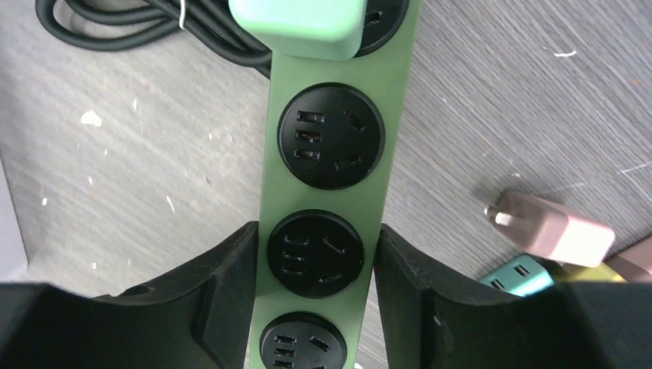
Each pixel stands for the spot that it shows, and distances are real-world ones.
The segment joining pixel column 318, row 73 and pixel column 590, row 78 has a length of 17.9 centimetres.
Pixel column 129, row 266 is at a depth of 21.7 centimetres.
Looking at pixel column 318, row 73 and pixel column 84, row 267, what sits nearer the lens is pixel column 318, row 73.
